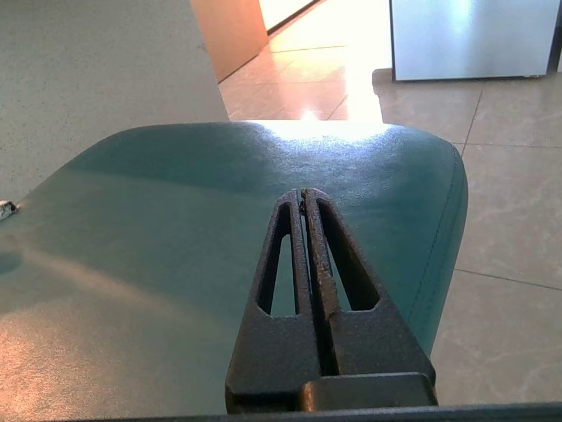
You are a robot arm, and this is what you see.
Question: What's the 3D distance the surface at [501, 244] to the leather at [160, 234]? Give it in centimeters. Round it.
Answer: The distance is about 96 centimeters.

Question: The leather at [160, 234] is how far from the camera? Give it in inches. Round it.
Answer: I'd estimate 10 inches.

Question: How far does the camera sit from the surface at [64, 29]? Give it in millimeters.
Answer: About 608 millimeters.

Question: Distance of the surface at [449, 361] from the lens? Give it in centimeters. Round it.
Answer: Maybe 76 centimeters.

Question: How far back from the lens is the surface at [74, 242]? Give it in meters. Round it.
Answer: It's about 0.27 meters away.

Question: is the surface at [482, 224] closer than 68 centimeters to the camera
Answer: No.

